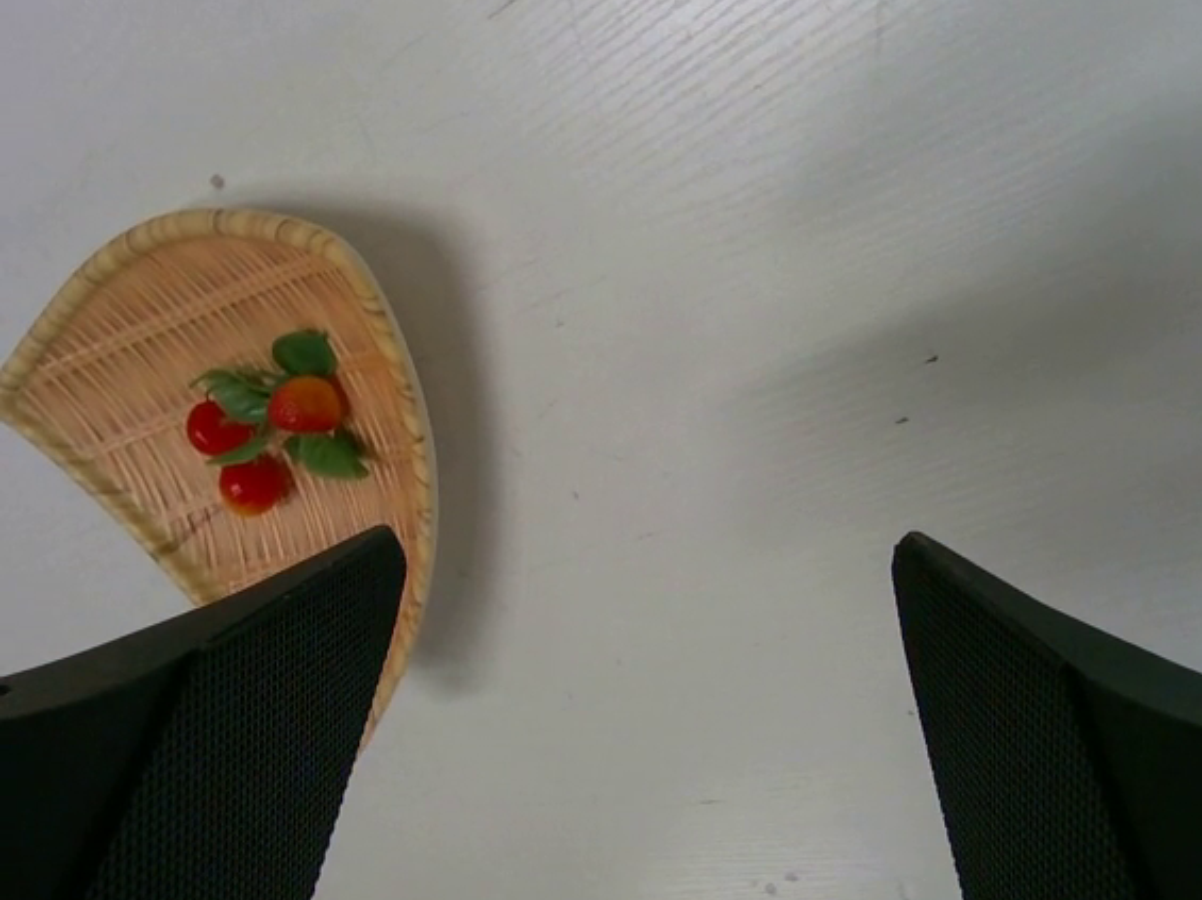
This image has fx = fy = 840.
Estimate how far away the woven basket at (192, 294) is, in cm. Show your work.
True span ≈ 17.8 cm
Edge pixels: (94, 256), (431, 575)
Span in the image = √((431 - 94)² + (575 - 256)²) = 464 px
Distance from the camera = focal length × true span / span in the image = 840 × 17.8 / 464 = 32.2 cm
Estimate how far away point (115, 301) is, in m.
0.330
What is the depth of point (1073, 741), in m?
0.082
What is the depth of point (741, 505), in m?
0.294
